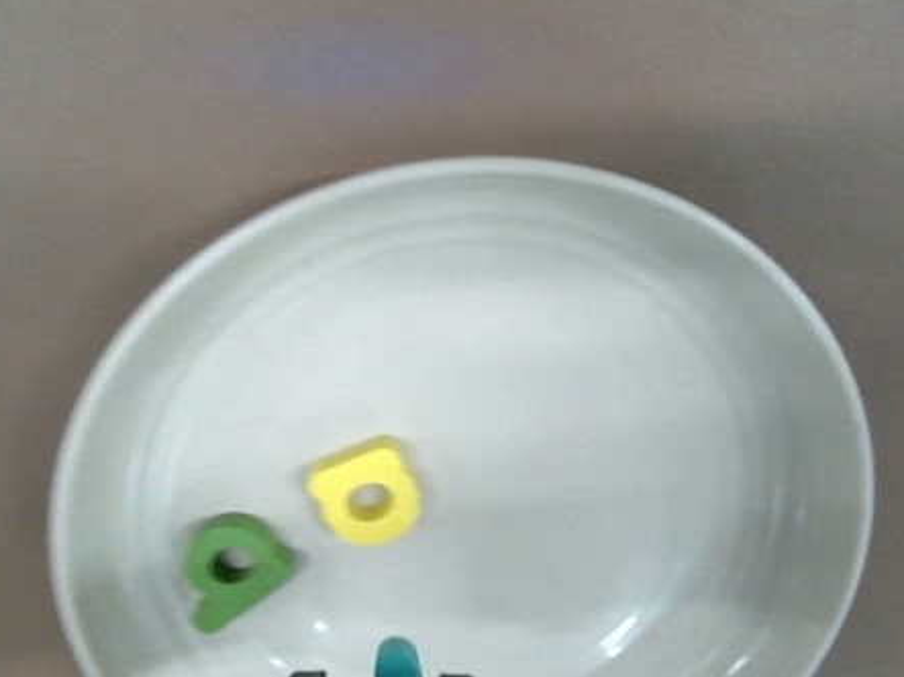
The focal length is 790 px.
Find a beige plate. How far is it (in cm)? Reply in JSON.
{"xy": [698, 455], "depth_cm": 20.6}
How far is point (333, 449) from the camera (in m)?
0.199
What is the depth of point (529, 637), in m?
0.227
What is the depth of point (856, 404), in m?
0.183
